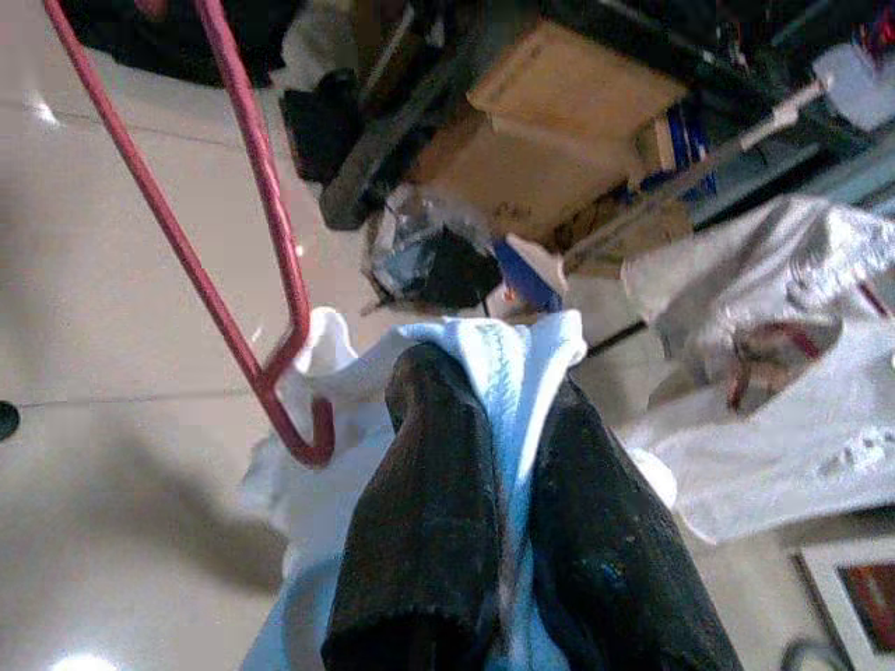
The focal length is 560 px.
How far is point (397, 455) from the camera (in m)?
0.068
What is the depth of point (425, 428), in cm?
6.9
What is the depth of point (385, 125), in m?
1.063
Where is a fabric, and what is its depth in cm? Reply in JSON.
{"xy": [623, 597], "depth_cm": 5.7}
